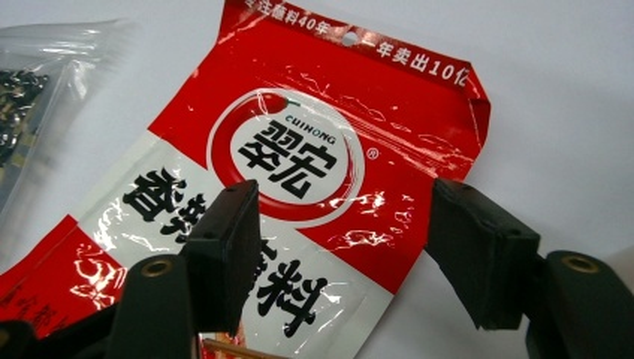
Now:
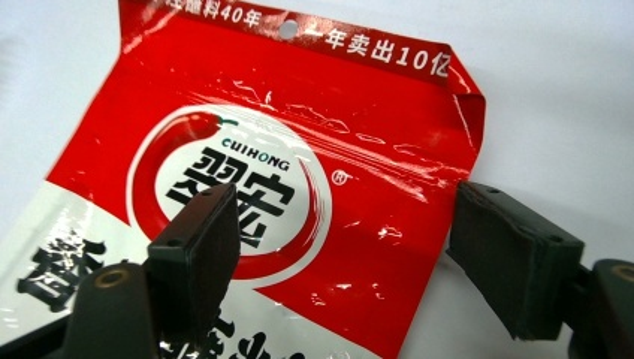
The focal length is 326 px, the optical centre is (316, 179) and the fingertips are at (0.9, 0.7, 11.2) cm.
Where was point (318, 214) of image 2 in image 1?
[352, 179]
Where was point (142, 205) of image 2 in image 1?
[218, 157]
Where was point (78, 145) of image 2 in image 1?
[174, 108]
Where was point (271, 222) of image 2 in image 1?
[315, 181]
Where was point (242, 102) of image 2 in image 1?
[306, 90]
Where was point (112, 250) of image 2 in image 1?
[191, 186]
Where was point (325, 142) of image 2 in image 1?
[365, 126]
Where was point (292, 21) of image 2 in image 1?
[352, 33]
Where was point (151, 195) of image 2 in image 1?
[227, 150]
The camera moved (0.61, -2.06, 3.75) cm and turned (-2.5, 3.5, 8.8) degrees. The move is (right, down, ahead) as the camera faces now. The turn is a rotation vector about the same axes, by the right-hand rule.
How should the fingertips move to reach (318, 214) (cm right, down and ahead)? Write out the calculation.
Match in image 1: (352, 179)
Lens distortion: small
With the camera's turn undone = (352, 179) rotated by (2.5, -3.5, -8.8) degrees = (331, 161)
Disparity in y = 161 - 214 = -53 px
Pixels from centre = 161 - 179 = -18 px
Depth = (focal length * move down - pixels from centre * move ahead) / disparity = (326 * (-2.06) - (-18) * 3.75) / (-53) = (-671.56 - (-67.5)) / (-53) = -604.06 / (-53) = 11.4 cm
Right of the camera = (x - centre x) * depth / focal length = (318 - 316) * 11.4 / 326 = 0.1 cm
Down from the camera = (y - centre y) * depth / focal length = (214 - 179) * 11.4 / 326 = 1.2 cm
Offset = (right, down, depth) - fingertips = (0.1, 1.2, 11.4) - (0.9, 0.7, 11.2) = (-0.8, 0.5, 0.2) cm
Would closing now pinch that exact spot? yes
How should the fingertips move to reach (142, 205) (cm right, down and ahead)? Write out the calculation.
Match in image 1: (218, 157)
Lens distortion: small
With the camera's turn undone = (218, 157) rotated by (2.5, -3.5, -8.8) degrees = (192, 159)
Disparity in x = 192 - 142 = 50 px
Pixels from centre = 192 - 316 = -124 px
Depth = (focal length * move right - pixels from centre * move ahead) / disparity = (326 * 0.61 - (-124) * 3.75) / 50 = (198.86 - (-465)) / 50 = 663.86 / 50 = 13.3 cm
Right of the camera = (x - centre x) * depth / focal length = (142 - 316) * 13.3 / 326 = -7.1 cm
Down from the camera = (y - centre y) * depth / focal length = (205 - 179) * 13.3 / 326 = 1.1 cm
Offset = (right, down, depth) - fingertips = (-7.1, 1.1, 13.3) - (0.9, 0.7, 11.2) = (-8.0, 0.4, 2.1) cm
Would closing now pinch that exact spot? no
